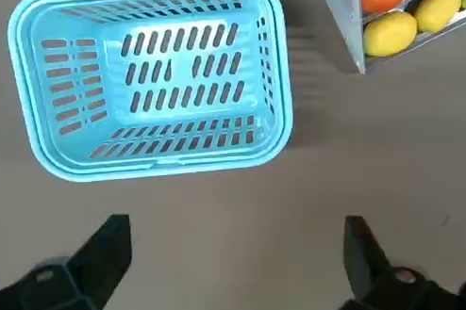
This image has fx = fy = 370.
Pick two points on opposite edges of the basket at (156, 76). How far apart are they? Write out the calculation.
Real span: about 32.1 cm
Edges: (19, 90), (287, 63)
Span in pixels = sqrt((287 - 19)^2 + (90 - 63)^2) = 269 px
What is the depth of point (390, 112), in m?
0.613
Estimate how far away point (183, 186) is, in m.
0.635
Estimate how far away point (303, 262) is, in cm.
65.6
